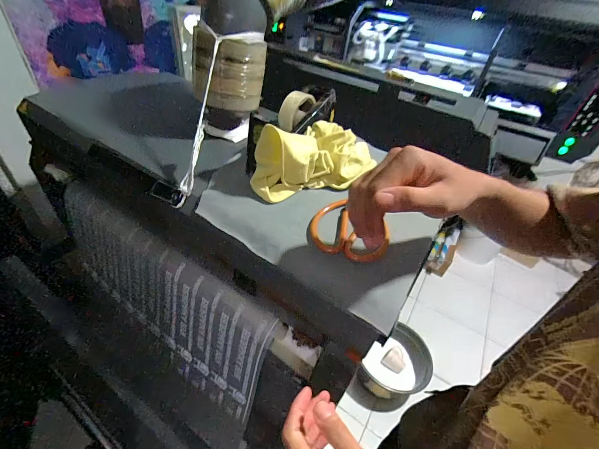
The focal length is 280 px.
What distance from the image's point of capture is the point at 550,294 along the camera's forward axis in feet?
5.405

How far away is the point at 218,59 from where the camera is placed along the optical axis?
1.454 ft

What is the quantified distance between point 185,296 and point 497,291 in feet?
6.234

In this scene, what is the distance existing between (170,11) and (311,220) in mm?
1337

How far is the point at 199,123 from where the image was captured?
16.90 inches

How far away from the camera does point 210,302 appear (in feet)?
1.614

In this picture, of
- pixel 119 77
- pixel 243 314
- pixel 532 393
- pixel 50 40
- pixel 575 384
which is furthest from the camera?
pixel 50 40

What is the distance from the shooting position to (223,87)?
1.546 ft

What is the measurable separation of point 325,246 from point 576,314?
0.827 feet

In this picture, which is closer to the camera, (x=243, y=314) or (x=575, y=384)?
(x=575, y=384)

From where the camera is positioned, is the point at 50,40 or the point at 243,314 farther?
the point at 50,40

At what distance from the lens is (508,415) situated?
27.0cm

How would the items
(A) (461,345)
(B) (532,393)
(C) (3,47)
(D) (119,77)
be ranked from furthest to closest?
(A) (461,345) > (C) (3,47) > (D) (119,77) > (B) (532,393)

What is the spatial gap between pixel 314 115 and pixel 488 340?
172.2 centimetres

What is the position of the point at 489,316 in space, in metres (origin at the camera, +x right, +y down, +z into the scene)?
(1.132, 0.550, 1.683)

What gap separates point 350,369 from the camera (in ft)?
1.291

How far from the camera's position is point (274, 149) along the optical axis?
40.9 centimetres

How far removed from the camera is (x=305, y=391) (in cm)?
31.0

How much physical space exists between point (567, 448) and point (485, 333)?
5.572ft

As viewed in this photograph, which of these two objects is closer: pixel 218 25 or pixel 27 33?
pixel 218 25

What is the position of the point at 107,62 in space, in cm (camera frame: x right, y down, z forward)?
(-77.5, -65.0, 113.5)

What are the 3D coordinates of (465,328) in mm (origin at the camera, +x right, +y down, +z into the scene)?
(972, 612, 1653)

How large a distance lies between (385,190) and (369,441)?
1.276m
